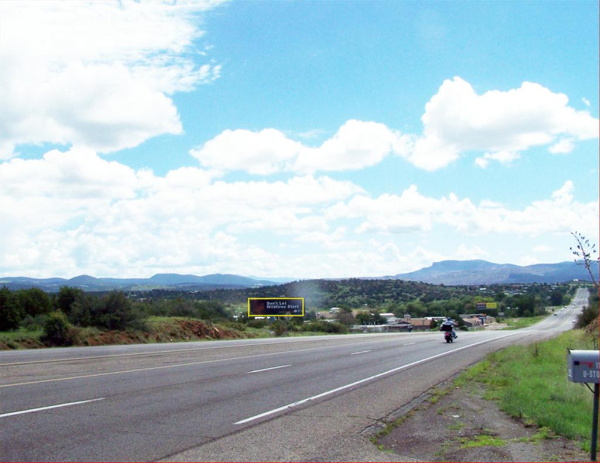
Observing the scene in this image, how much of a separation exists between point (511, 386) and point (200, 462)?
10073 mm

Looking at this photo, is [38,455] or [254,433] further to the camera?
[254,433]

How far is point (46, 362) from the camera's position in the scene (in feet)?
67.1

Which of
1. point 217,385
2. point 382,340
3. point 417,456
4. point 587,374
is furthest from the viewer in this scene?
point 382,340

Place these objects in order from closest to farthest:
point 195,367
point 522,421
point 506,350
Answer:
point 522,421 → point 195,367 → point 506,350

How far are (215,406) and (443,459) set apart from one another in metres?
5.05

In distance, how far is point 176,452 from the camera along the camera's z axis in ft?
27.7

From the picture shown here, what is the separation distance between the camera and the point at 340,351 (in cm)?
2983

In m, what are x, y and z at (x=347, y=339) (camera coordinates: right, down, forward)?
(3.19, 7.24, 43.75)

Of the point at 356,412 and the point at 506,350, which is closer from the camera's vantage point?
the point at 356,412

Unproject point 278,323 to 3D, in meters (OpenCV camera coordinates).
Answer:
(-2.19, 9.21, 65.12)

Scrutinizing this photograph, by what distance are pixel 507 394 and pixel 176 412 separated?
7212 millimetres

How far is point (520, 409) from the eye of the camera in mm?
12164

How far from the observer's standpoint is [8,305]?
124 feet

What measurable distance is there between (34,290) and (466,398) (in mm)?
39903

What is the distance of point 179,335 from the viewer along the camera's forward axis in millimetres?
45531

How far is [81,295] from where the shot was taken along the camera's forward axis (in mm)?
43062

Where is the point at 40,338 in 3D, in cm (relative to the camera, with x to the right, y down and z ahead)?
(-1306, 540, 3297)

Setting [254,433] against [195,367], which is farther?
[195,367]

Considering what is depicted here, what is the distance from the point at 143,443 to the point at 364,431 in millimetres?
3440

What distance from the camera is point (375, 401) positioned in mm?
13562

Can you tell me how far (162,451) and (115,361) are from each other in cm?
1344

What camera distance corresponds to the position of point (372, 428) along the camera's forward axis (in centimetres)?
1063
